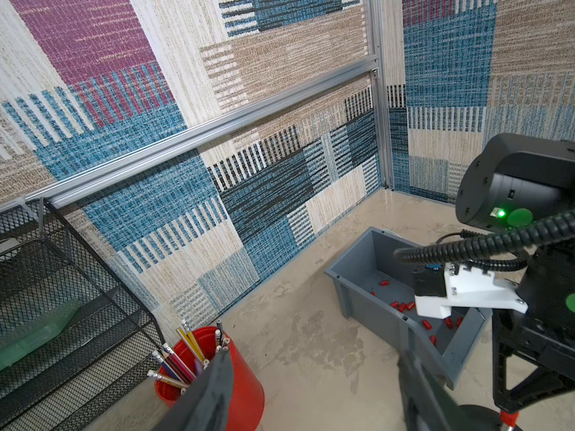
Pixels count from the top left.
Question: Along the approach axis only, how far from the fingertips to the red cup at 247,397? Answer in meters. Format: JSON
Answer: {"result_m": 0.168}

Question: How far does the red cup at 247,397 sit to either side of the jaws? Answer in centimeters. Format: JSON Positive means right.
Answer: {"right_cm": -10.6}

